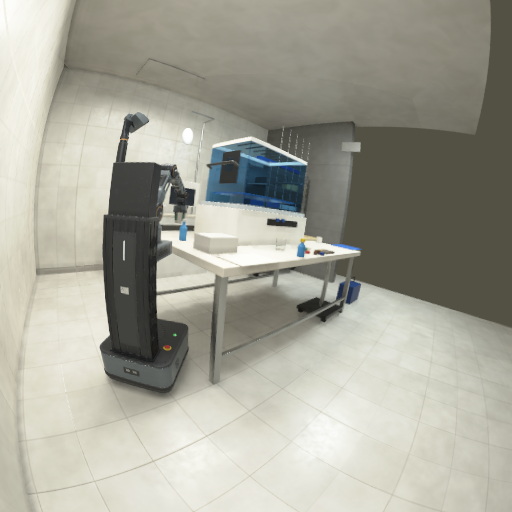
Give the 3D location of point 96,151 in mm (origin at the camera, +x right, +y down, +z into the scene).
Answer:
(-2240, -1468, 2487)

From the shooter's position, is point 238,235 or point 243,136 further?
point 243,136

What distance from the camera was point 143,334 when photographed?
3.340 ft

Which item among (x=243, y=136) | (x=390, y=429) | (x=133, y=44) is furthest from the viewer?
(x=243, y=136)

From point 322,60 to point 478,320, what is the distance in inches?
176.96

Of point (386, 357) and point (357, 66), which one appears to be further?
point (357, 66)

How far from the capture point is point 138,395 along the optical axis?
103.9 centimetres

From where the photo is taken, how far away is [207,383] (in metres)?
1.279

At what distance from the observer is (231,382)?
1.325m

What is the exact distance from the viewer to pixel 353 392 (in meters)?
1.283

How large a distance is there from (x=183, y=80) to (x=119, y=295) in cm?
325.5

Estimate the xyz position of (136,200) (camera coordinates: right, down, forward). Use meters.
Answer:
(-0.525, -0.244, 0.907)

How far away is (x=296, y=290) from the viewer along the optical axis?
3.346 metres

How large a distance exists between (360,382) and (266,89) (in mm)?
3759

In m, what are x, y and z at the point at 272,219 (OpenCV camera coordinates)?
(0.141, -0.312, 1.962)

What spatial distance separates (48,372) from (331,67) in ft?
12.656

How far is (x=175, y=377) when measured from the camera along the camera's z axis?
45.97 inches

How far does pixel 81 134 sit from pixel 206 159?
87.08 inches

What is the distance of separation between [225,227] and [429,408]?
2057 mm

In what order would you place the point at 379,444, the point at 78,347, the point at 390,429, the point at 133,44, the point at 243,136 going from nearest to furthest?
the point at 379,444 → the point at 390,429 → the point at 78,347 → the point at 133,44 → the point at 243,136

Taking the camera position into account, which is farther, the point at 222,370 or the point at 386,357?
the point at 386,357

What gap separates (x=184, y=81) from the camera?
8.697ft

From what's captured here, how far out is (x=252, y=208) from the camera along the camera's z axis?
1.788 metres
